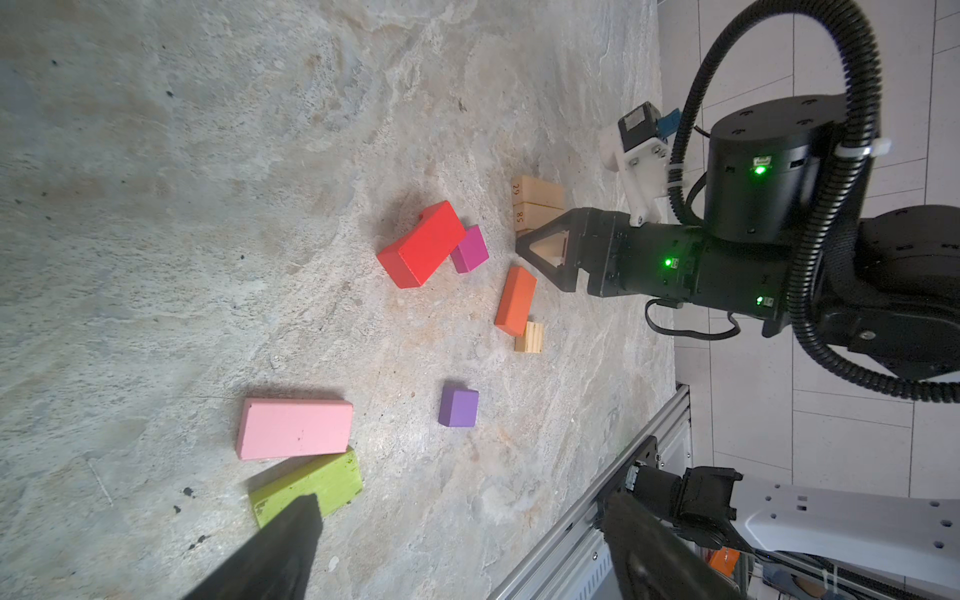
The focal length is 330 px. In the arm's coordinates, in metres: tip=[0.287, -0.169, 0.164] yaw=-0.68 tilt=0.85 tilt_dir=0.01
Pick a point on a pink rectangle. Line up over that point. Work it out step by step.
Pink rectangle: at (285, 428)
Going straight down, the gripper lands at: (301, 418)
Error right in the picture ≈ -0.008 m
Error up in the picture ≈ -0.004 m
Picture right, in the arm's axes = (cos(yaw), sin(yaw)) = (cos(-0.68), sin(-0.68)) = (0.778, -0.629)
Picture up, in the arm's axes = (-sin(yaw), cos(yaw)) = (0.629, 0.778)
Move = error right × picture right + error up × picture up = -0.008 × (0.778, -0.629) + (-0.004) × (0.629, 0.778) = (-0.009, 0.002) m
New position = tip + move = (0.287, -0.169) + (-0.009, 0.002) = (0.278, -0.167) m
Distance to move = √((-0.009)² + 0.002²) = 0.009 m
Lined up already (within 0.02 m)? 0.009 < 0.02, so yes
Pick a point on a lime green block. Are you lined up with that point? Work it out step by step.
Lime green block: at (328, 478)
Going straight down, the gripper lands at: (301, 418)
Error right in the picture ≈ 0.017 m
Error up in the picture ≈ -0.038 m
Picture right, in the arm's axes = (cos(yaw), sin(yaw)) = (cos(-0.68), sin(-0.68)) = (0.778, -0.629)
Picture up, in the arm's axes = (-sin(yaw), cos(yaw)) = (0.629, 0.778)
Move = error right × picture right + error up × picture up = 0.017 × (0.778, -0.629) + (-0.038) × (0.629, 0.778) = (-0.011, -0.040) m
New position = tip + move = (0.287, -0.169) + (-0.011, -0.040) = (0.276, -0.209) m
Distance to move = √((-0.011)² + (-0.040)²) = 0.041 m
Lined up (within 0.02 m)? 0.041 ≥ 0.02, so no
